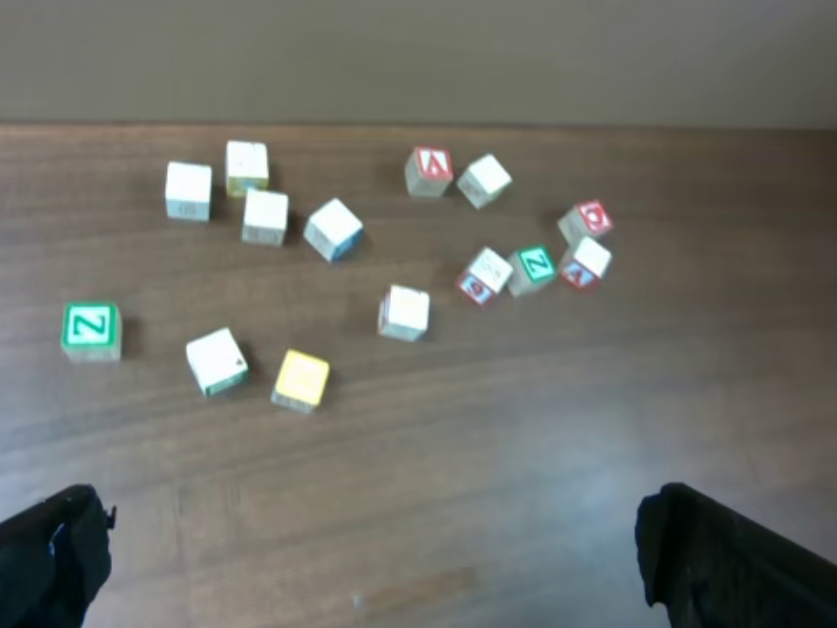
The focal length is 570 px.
Suppose I flip the picture like a mirror. Where does the cream cube at (x=487, y=180) land relative to the yellow-faced cube at (x=304, y=372): right or left?
Answer: left
From the camera's view, a person staring at the pale cube at (x=335, y=229) hears 'look at the plain cube at (x=189, y=175)'. Which way do they turn, left or right?
Answer: left
If someone meant to list the plain cube at (x=189, y=175) and the pale cube at (x=335, y=229) from left to right but mistakenly went right to left, which would they name first, the pale cube at (x=335, y=229) or the plain cube at (x=189, y=175)?
Answer: the pale cube
After rotating the image 360 degrees, does the cream cube at (x=487, y=180) appear to the left of the yellow-faced cube at (x=304, y=372)?
Answer: no
